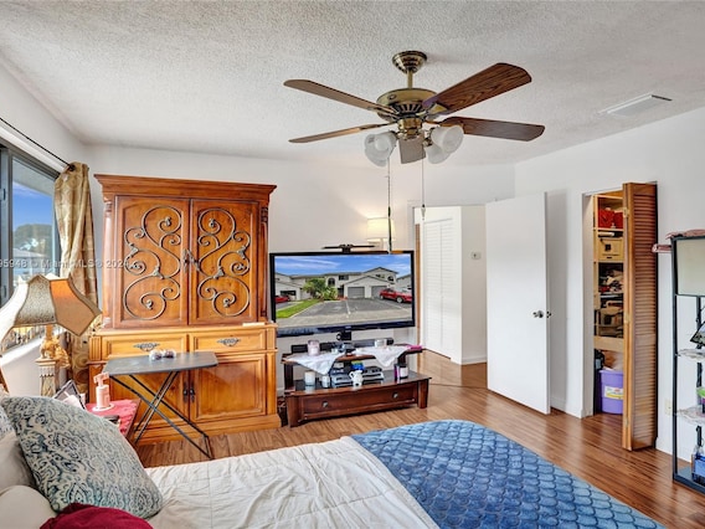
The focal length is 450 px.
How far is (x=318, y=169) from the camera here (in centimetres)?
450

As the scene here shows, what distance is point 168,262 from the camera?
3.53m

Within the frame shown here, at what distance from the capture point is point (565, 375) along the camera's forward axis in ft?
13.1

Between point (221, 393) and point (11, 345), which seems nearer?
point (11, 345)

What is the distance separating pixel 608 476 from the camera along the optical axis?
2.76 m

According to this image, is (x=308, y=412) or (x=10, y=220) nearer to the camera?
(x=10, y=220)

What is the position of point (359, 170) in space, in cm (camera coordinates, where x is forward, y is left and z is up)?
(465, -7, 97)

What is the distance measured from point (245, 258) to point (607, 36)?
2.83 m

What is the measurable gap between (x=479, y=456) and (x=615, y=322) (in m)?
3.42

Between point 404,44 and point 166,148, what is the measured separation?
268 cm

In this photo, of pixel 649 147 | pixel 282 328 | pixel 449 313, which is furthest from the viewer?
pixel 449 313

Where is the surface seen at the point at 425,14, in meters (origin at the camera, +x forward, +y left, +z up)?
(1.79, -0.29, 1.00)

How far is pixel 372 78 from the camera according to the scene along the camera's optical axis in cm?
247

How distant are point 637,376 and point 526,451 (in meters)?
1.82

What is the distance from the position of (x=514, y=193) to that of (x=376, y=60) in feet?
9.70

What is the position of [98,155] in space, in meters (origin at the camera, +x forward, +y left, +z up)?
(3.90, 2.16, 0.92)

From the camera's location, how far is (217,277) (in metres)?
3.64

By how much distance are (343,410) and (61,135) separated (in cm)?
300

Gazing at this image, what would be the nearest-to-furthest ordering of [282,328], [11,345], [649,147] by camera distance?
[11,345] → [649,147] → [282,328]

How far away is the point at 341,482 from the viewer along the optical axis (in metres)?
1.60

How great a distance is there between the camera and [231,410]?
140 inches

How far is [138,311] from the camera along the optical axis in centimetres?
348

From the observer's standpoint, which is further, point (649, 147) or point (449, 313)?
point (449, 313)
